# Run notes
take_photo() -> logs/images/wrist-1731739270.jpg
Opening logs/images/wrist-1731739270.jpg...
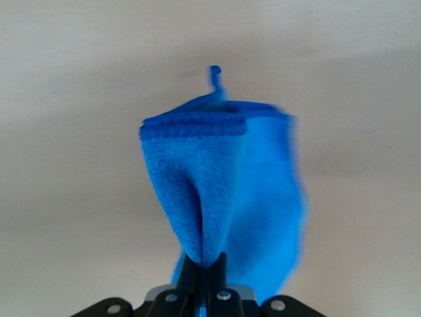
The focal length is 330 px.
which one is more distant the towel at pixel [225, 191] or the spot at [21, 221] spot at [21, 221]
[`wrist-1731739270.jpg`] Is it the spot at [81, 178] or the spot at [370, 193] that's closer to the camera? spot at [370, 193]
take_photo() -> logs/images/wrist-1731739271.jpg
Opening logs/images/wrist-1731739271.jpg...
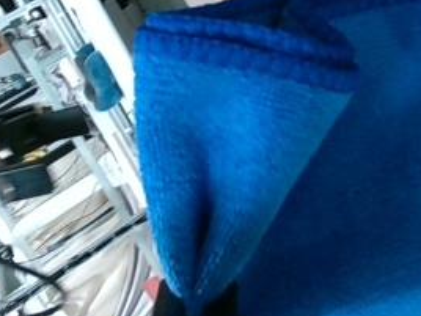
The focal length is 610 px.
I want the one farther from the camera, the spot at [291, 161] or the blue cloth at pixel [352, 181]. blue cloth at pixel [352, 181]
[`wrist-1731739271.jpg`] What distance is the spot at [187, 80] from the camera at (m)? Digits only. 0.136
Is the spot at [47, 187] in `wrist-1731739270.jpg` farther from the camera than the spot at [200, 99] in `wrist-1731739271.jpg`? yes
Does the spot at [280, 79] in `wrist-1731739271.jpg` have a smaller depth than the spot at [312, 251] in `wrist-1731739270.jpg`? yes
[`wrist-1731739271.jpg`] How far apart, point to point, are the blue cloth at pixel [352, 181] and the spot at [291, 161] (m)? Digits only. 0.033
